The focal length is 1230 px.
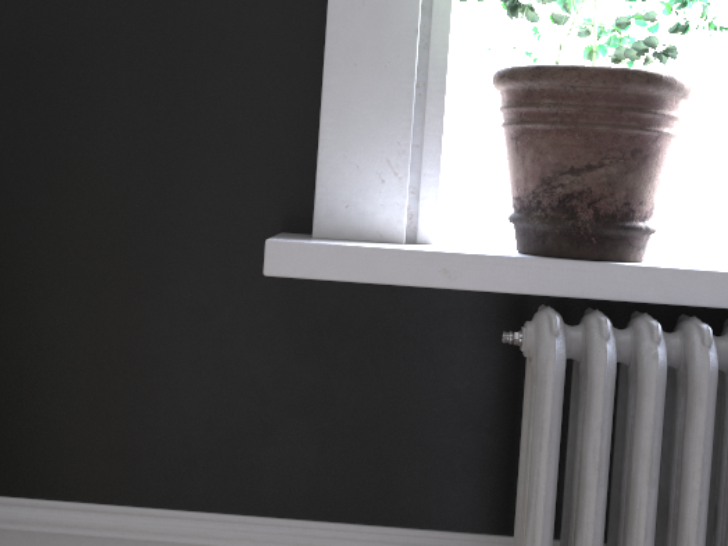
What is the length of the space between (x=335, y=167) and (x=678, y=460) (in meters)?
0.83

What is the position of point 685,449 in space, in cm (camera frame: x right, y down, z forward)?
(56, 30, 217)

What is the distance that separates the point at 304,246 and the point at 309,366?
0.39 m

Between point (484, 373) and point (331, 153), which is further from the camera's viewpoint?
point (484, 373)

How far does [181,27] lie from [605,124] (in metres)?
0.89

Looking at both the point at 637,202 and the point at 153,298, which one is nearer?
the point at 637,202

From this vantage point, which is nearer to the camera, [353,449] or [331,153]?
[331,153]

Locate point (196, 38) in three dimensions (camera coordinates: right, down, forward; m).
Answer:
(-0.34, -0.48, 2.49)

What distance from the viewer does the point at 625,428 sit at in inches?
88.7

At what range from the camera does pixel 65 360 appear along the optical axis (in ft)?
8.33

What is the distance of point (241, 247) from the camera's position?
2.52 meters

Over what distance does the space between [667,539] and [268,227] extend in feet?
3.18

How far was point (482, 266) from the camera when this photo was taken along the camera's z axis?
2213mm

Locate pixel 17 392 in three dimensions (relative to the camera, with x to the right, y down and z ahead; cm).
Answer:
(-72, 25, 255)

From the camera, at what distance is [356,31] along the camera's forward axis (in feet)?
7.69

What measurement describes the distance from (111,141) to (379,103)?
57 cm

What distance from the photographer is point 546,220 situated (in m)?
2.23

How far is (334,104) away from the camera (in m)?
2.35

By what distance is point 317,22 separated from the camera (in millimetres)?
2482

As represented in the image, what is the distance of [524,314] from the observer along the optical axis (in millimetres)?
2515

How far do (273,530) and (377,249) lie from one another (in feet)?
2.26
